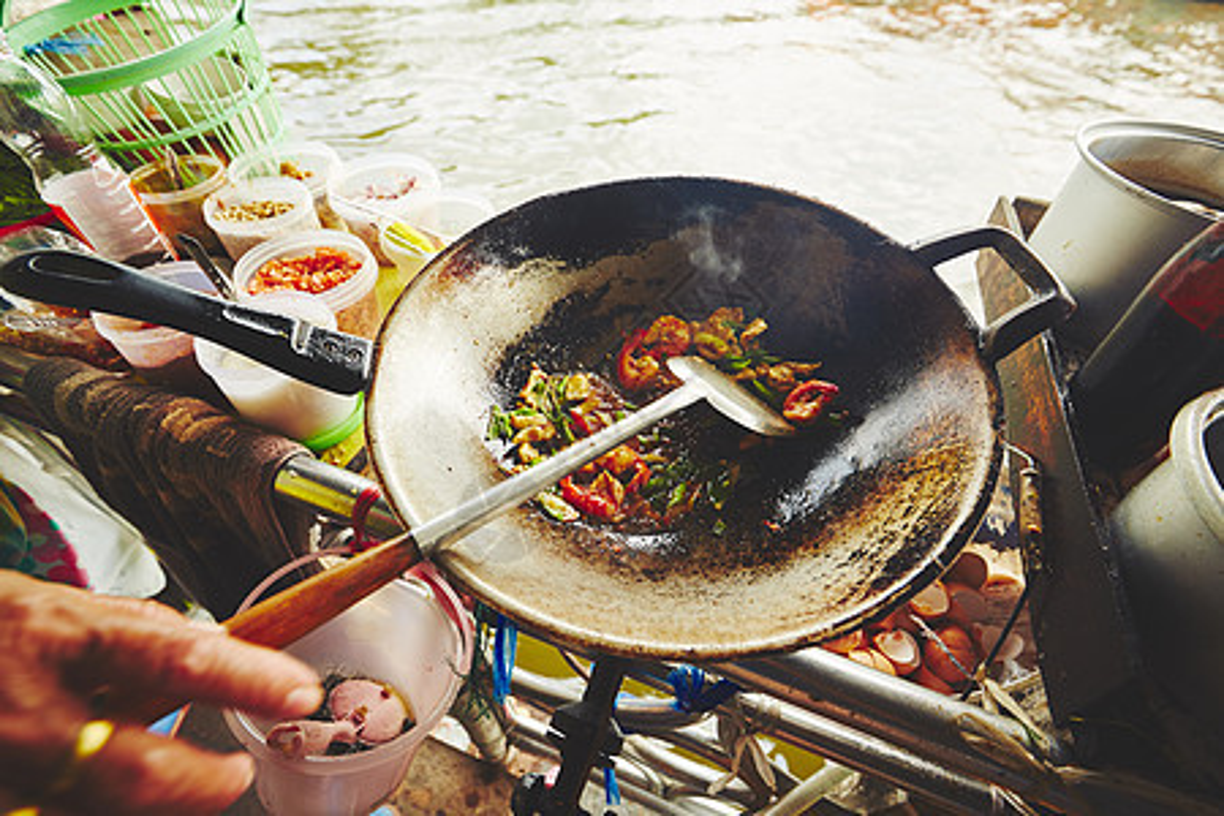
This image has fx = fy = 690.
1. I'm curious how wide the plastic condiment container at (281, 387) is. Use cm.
12.0
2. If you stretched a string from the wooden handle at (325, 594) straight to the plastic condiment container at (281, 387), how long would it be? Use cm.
23.9
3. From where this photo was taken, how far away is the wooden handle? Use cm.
28.9
